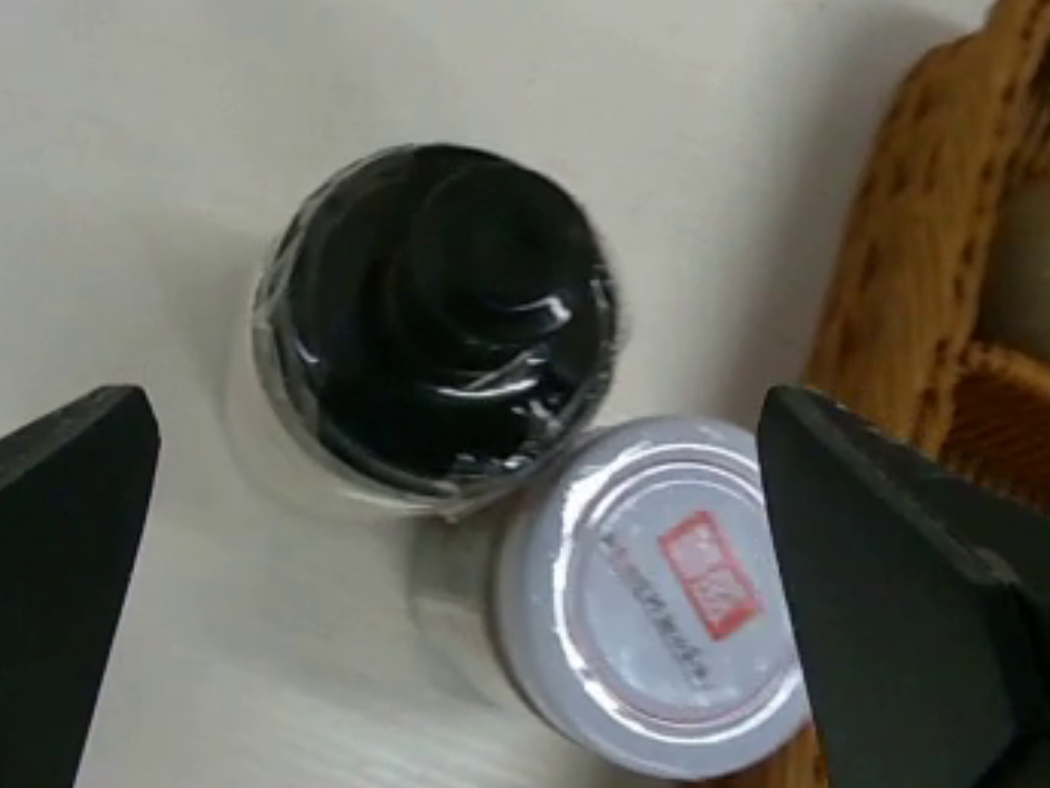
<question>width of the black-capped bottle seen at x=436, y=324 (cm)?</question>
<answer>About 5.7 cm.</answer>
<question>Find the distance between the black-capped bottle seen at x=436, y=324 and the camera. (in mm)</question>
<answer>Close to 161 mm.</answer>
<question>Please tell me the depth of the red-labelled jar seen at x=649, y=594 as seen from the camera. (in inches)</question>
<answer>About 7.9 in.</answer>
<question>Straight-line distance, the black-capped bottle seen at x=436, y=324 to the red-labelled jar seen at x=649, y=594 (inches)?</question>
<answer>My estimate is 2.8 in.</answer>
